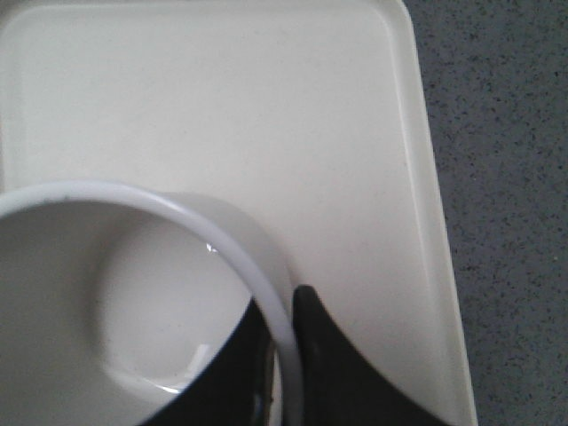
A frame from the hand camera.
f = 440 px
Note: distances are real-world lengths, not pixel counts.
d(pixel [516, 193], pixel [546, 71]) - 77 millimeters
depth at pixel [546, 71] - 258 millimeters
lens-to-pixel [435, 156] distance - 241 millimeters
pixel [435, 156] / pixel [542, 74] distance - 86 millimeters
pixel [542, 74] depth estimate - 258 millimeters
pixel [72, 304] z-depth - 161 millimeters
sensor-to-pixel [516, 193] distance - 246 millimeters
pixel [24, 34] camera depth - 216 millimeters
